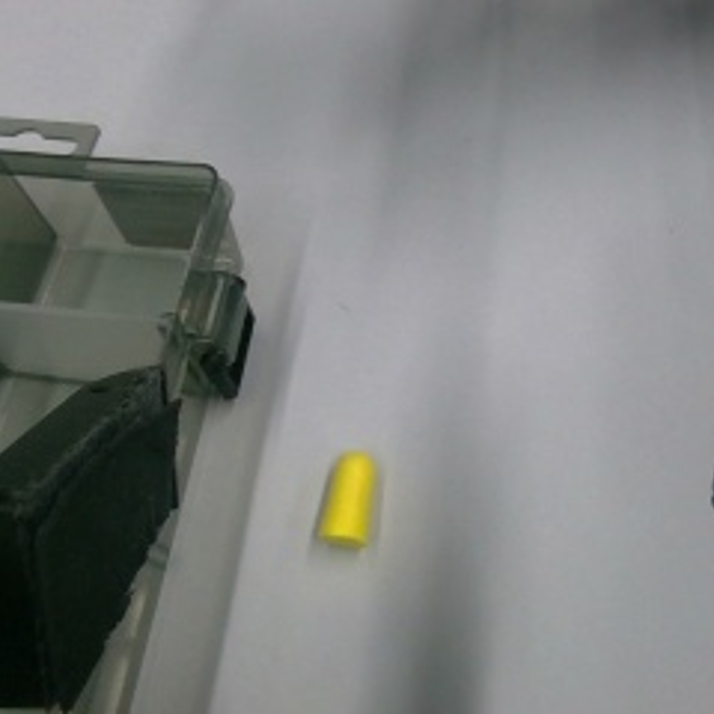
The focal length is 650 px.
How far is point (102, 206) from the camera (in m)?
0.194
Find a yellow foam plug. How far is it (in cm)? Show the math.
Pixel: (352, 480)
Opposite edges: (342, 546), (355, 454)
Size in the image = sqrt((355 - 342)**2 + (546 - 454)**2) = 93 px
Actual size ~ 2.4 cm
Depth = focal length * actual size / size in the image = 650 * 2.4 / 93 = 16.8 cm
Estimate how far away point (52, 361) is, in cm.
18.2
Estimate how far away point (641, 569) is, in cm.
17.0
